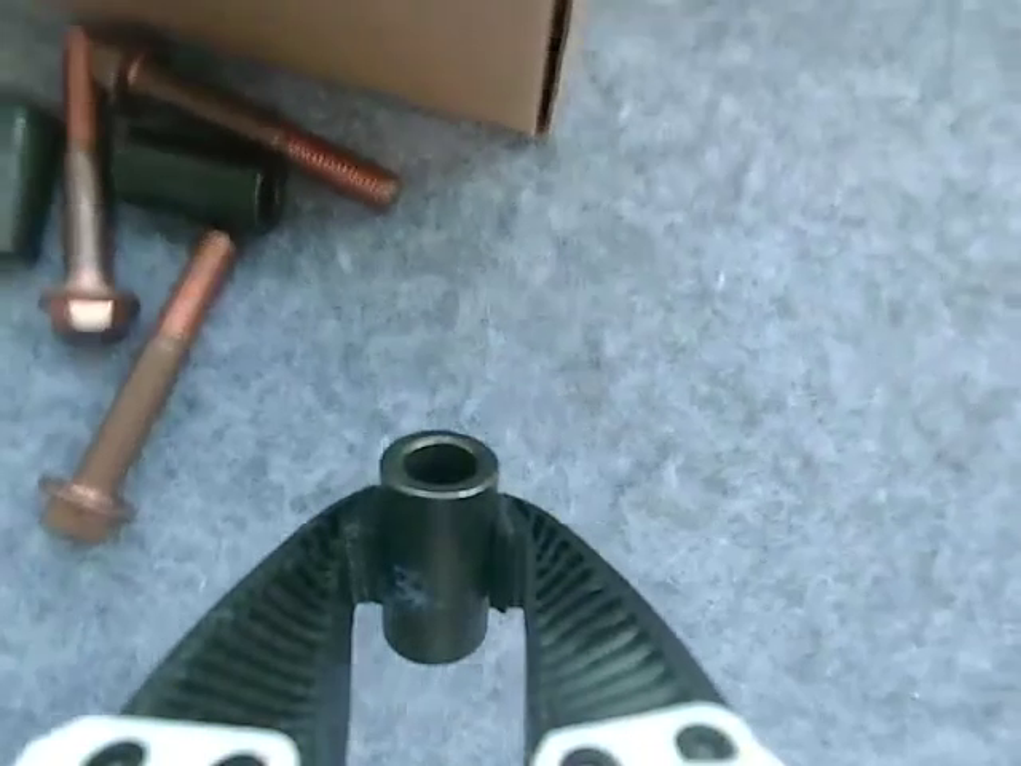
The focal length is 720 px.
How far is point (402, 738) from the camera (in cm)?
16.4
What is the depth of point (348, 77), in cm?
17.0
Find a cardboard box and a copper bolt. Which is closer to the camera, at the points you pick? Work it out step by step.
Cardboard box: at (476, 59), depth ≈ 13.8 cm
Copper bolt: at (122, 71), depth ≈ 17.0 cm
Comparison: 13.8 < 17.0
Closer to the camera: cardboard box
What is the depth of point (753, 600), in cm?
16.6
